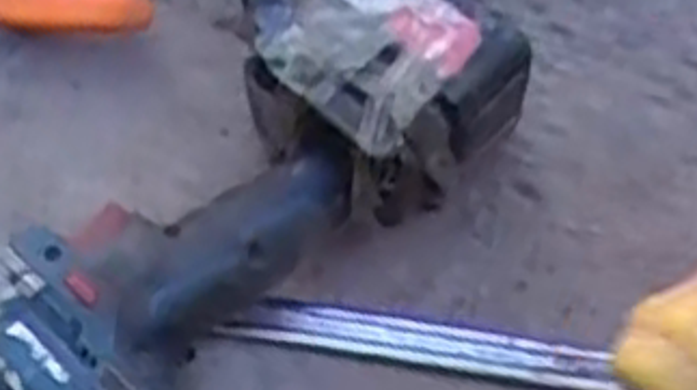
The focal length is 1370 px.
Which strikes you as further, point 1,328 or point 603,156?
point 603,156

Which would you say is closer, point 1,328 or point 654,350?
point 654,350

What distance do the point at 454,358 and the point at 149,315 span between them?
126 mm

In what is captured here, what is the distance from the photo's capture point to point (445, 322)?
1.790ft

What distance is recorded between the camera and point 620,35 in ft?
1.976

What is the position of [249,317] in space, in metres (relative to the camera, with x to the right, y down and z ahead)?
(-0.039, 0.048, 0.539)

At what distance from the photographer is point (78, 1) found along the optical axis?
584 mm

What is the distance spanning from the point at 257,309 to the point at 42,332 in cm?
9.4

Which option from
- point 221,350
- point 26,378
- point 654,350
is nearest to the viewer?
point 654,350

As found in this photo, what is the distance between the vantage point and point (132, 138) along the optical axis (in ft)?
1.928

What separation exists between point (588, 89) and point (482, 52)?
0.100 meters

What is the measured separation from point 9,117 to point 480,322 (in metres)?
0.216

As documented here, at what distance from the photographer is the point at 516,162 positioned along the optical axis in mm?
585

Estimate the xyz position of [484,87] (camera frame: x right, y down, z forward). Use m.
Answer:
(0.048, -0.039, 0.506)

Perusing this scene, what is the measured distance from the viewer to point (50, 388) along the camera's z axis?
0.469 metres

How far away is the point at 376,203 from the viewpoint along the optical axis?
20.33 inches

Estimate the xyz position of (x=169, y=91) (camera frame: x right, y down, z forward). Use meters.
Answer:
(-0.078, -0.045, 0.596)

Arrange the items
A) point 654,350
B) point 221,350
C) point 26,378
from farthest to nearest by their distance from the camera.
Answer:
point 221,350, point 26,378, point 654,350

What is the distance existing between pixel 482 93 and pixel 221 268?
0.372ft

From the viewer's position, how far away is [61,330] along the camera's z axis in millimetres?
481

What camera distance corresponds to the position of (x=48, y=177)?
22.62 inches

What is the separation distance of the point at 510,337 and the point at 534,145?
0.286 feet
